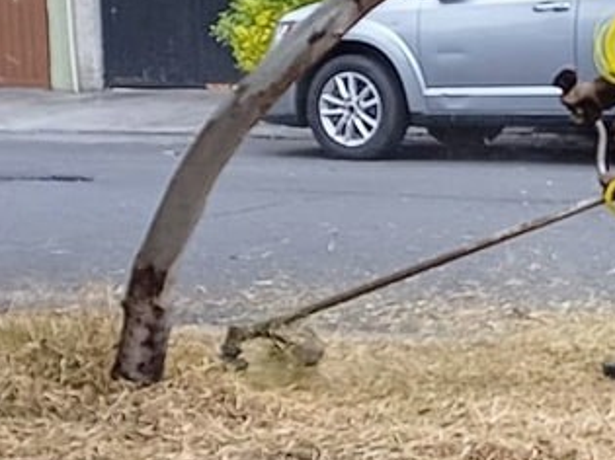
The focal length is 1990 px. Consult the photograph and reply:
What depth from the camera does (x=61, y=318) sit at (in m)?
6.59

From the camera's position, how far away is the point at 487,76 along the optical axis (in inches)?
549

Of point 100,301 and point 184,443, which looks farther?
point 100,301

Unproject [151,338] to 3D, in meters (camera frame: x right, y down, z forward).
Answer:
(-0.45, 0.32, 5.93)

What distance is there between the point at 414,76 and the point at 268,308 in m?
6.29

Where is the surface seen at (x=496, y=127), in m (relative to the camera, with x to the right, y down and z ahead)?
(1.36, -0.74, 14.28)

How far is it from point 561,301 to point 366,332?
3.05ft

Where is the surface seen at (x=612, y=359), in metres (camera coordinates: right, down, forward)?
(0.98, 0.42, 6.40)

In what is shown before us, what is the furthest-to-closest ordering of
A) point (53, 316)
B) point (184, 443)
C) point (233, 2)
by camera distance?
point (233, 2) → point (53, 316) → point (184, 443)

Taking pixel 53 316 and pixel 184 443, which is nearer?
pixel 184 443

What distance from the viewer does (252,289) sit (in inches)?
345

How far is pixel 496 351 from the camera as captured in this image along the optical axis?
674 cm

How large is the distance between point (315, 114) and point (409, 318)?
7.15 metres

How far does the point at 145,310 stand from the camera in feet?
19.4

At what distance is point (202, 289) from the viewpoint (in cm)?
881

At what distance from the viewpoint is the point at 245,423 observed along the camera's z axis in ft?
18.3

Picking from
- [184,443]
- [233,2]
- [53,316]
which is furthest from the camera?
[233,2]

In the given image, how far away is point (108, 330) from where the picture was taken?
250 inches

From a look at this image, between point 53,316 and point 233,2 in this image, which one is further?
point 233,2

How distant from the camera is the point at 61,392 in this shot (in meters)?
5.86

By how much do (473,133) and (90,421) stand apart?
9557 mm

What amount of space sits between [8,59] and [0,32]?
32cm

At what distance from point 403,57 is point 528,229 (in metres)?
8.41
